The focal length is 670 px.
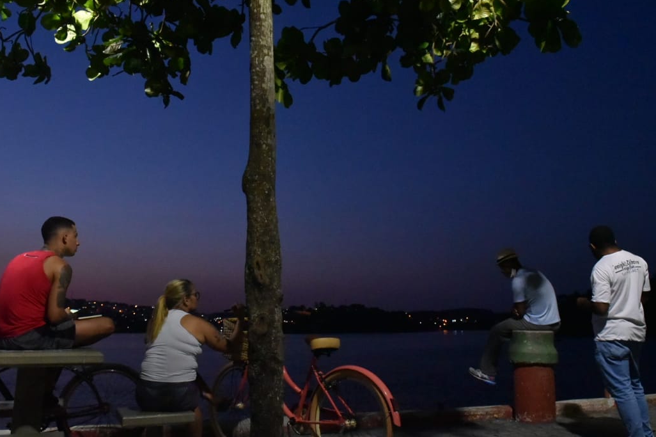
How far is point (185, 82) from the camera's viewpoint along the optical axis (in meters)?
7.42

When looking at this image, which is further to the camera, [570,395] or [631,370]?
[570,395]

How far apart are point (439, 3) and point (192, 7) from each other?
3047 millimetres

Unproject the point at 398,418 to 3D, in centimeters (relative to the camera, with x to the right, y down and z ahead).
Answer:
(53, 150, 505)

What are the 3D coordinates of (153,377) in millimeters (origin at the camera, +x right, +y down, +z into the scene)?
(-1420, 1293, 5483)

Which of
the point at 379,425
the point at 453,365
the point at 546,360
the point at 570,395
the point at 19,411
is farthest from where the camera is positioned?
the point at 453,365

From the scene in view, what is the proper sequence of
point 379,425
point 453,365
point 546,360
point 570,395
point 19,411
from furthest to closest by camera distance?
1. point 453,365
2. point 570,395
3. point 546,360
4. point 379,425
5. point 19,411

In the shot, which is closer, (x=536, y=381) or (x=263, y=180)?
(x=263, y=180)

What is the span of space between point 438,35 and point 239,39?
2.20 metres

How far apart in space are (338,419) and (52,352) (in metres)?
2.36

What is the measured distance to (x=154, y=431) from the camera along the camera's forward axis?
5.33 metres

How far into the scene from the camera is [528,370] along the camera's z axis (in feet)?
26.1

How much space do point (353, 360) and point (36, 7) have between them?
74.1 m

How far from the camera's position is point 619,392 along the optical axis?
6.39 metres

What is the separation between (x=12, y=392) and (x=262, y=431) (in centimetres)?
328

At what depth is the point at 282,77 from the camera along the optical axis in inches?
290

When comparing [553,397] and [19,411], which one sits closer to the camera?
[19,411]

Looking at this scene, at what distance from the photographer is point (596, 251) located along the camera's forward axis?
6.82 m

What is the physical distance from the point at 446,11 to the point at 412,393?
36.5m

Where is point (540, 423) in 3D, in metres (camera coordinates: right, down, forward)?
(2.54, 2.45, 8.03)

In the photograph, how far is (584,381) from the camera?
61451mm

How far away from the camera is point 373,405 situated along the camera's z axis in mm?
5365

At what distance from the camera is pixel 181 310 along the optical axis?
572cm
